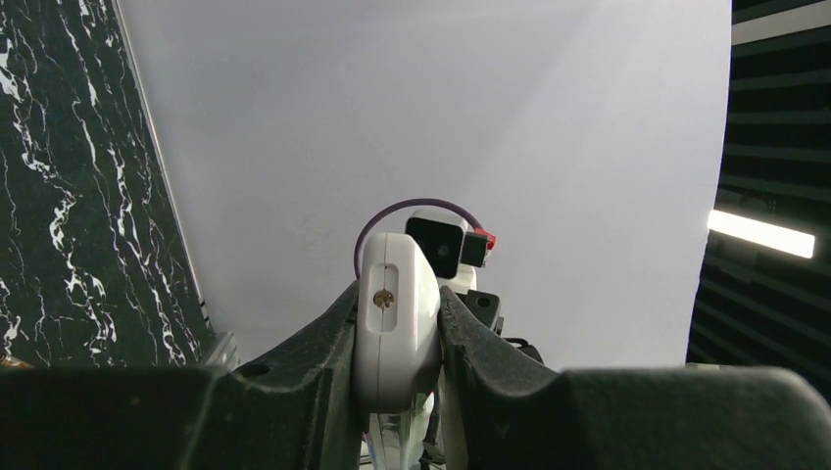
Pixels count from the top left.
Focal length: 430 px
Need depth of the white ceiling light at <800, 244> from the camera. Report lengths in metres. 1.933 metres.
